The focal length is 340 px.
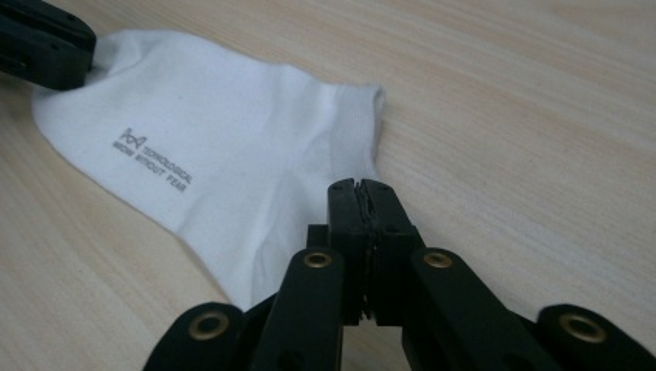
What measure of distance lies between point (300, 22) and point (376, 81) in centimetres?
5.3

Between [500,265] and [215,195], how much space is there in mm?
102

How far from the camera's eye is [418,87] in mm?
138

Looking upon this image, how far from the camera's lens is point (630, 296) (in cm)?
9.8

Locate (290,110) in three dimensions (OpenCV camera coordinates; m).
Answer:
(-0.015, -0.029, 0.131)

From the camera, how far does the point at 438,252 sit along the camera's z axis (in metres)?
0.072

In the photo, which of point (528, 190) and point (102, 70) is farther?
point (102, 70)

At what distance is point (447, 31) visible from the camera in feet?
0.490

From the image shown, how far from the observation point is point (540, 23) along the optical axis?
0.477ft

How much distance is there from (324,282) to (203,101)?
111 mm

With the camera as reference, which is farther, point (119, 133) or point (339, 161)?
point (119, 133)

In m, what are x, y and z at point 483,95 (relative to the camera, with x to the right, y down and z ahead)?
(0.062, -0.036, 0.133)

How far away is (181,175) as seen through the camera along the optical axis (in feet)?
0.438

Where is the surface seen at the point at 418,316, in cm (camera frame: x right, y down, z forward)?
(1.8, 2.6, 6.6)

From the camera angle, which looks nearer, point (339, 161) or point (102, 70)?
point (339, 161)

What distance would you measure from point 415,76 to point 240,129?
0.076 m

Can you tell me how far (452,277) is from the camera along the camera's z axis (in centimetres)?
6.3

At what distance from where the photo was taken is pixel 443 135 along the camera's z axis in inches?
5.03

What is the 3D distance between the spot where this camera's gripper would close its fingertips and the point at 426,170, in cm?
3.1

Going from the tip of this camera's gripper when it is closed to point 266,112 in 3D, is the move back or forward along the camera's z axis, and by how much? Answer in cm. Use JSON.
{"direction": "forward", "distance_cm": 2.8}

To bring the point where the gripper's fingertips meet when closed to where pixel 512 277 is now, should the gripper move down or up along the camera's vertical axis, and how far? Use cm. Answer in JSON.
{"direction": "down", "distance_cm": 2.2}

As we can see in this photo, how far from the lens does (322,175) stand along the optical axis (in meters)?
0.106

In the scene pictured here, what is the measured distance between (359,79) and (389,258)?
93mm

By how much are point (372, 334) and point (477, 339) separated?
0.191ft

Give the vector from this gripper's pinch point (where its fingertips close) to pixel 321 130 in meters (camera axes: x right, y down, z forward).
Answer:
(-0.011, -0.026, 0.005)
